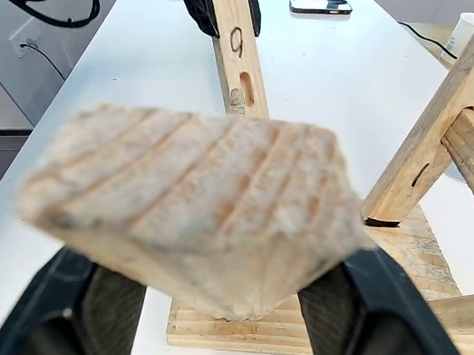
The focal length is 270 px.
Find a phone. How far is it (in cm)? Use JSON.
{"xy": [318, 7], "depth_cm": 68.8}
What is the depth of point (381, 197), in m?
0.243
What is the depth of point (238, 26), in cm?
24.7
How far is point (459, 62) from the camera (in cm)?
17.5
